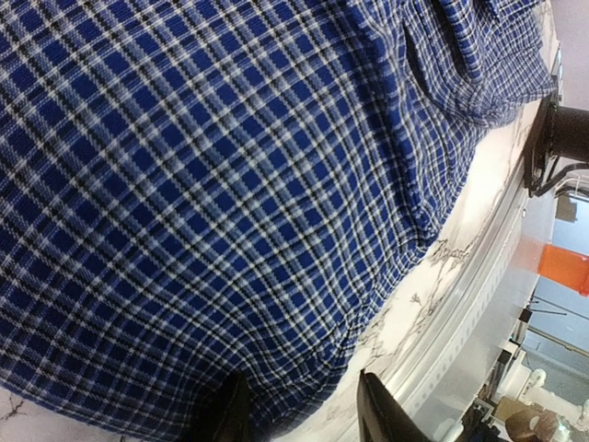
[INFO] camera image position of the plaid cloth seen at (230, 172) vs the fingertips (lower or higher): higher
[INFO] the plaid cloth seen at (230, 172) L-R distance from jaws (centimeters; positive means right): -1.6
